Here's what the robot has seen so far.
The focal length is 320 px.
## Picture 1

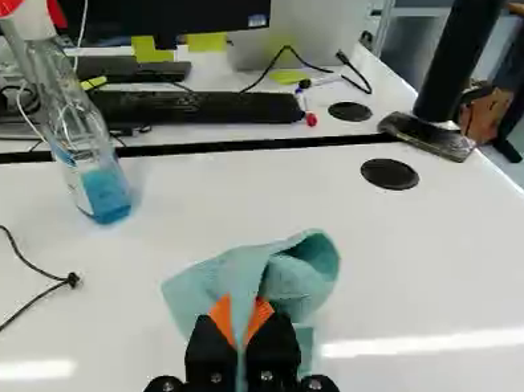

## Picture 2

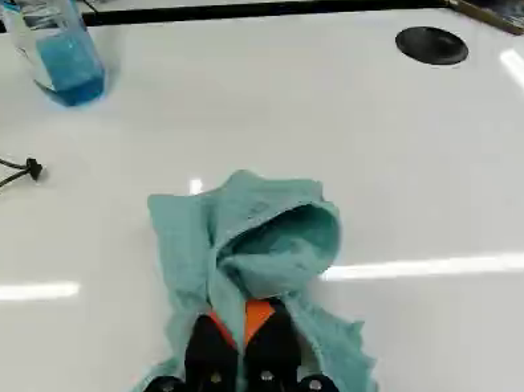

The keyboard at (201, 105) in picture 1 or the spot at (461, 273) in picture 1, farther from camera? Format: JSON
{"value": "keyboard at (201, 105) in picture 1"}
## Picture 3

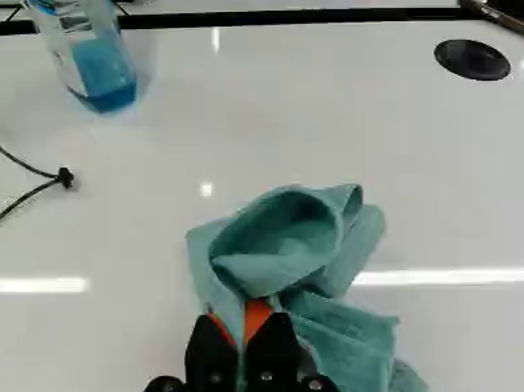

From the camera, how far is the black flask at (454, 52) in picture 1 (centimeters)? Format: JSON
{"value_cm": 62.1}
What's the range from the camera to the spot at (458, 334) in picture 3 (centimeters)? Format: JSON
{"value_cm": 21.7}
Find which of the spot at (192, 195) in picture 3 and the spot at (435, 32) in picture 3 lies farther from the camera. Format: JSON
{"value": "spot at (435, 32) in picture 3"}
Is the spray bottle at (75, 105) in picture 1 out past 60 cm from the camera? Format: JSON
{"value": false}
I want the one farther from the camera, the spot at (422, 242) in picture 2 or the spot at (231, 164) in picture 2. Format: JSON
{"value": "spot at (231, 164) in picture 2"}
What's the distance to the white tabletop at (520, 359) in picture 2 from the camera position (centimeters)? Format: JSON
{"value_cm": 20.8}
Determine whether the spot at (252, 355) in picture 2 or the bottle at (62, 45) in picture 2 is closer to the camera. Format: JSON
{"value": "spot at (252, 355) in picture 2"}
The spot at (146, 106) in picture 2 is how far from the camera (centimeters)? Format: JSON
{"value_cm": 35.7}
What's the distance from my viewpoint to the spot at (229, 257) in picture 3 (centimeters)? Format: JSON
{"value_cm": 15.2}
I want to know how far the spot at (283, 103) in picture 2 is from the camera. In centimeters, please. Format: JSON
{"value_cm": 37.0}
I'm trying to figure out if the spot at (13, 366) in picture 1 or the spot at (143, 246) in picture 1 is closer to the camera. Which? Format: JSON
{"value": "spot at (13, 366) in picture 1"}
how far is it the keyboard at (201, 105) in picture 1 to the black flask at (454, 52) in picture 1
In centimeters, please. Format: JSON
{"value_cm": 46.0}
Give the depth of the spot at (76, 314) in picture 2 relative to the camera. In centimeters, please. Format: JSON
{"value_cm": 20.6}
